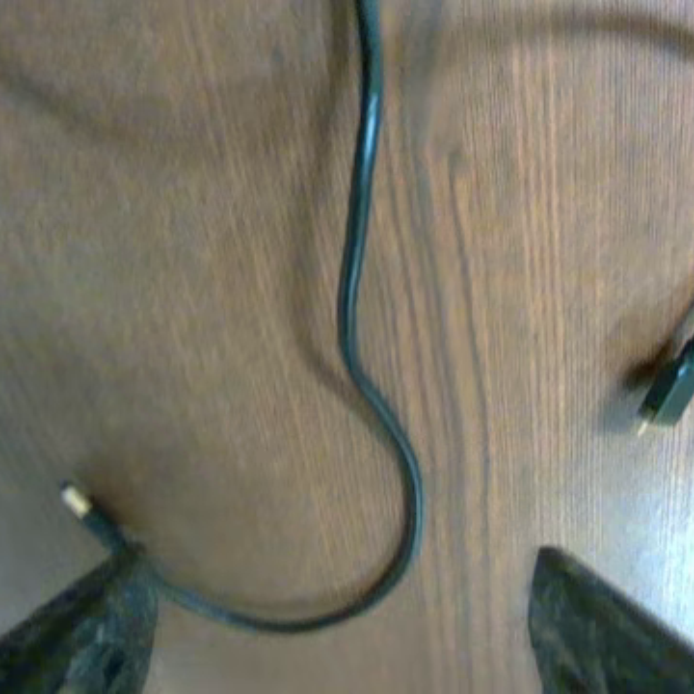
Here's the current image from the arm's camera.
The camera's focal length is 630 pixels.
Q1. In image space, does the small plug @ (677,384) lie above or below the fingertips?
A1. above

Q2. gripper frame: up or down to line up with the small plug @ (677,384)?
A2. down

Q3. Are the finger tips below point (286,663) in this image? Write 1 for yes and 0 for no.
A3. 0

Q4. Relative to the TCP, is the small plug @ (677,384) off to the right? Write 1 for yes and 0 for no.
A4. 1

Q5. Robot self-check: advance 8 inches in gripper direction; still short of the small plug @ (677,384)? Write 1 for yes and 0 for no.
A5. 0

